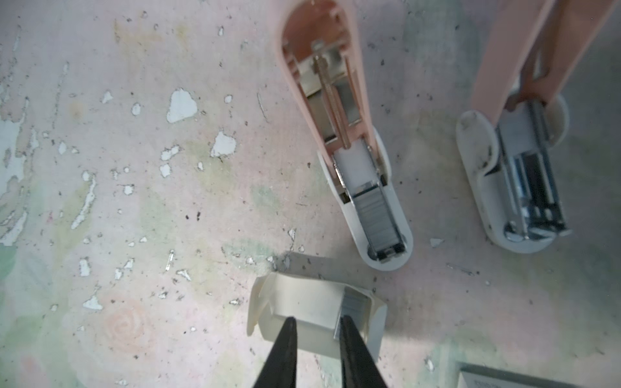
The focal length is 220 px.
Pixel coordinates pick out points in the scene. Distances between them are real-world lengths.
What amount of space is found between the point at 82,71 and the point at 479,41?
233mm

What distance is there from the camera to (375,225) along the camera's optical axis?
0.103 meters

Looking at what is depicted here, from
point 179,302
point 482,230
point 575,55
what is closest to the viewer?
point 575,55

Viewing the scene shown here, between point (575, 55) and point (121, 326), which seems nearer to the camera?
point (575, 55)

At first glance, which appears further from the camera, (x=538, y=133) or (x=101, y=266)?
(x=101, y=266)

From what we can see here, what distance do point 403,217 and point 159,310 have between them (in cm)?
16.2

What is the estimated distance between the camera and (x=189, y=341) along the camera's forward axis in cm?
14.1

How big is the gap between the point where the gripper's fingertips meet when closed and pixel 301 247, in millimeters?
42

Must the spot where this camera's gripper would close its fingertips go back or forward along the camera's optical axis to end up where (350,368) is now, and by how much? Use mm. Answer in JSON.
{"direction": "back", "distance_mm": 22}

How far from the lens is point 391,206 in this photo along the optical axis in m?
0.108

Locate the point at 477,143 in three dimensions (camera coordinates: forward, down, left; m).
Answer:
(0.093, -0.024, -0.069)

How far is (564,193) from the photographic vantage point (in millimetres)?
104

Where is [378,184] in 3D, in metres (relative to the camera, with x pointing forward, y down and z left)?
(0.099, -0.008, -0.028)

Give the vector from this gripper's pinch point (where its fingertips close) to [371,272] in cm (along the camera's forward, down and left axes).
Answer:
(2.6, -1.5, -3.1)

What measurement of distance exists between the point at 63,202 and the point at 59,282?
5.5 centimetres

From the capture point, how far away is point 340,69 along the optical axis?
0.228ft

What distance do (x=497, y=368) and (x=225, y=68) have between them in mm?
212

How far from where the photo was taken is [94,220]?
0.484ft

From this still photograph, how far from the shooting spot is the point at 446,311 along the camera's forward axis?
115mm

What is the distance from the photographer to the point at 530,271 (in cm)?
10.8

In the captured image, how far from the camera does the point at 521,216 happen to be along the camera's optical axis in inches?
3.66

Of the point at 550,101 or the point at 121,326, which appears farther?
the point at 121,326

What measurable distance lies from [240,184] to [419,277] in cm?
11.1

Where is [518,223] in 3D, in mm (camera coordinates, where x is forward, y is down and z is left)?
(95, 8, -89)

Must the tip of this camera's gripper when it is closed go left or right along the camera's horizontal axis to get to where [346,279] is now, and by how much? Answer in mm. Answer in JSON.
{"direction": "right", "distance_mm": 18}

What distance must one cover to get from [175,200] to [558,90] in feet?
0.616

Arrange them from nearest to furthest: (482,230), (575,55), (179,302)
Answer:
1. (575,55)
2. (482,230)
3. (179,302)
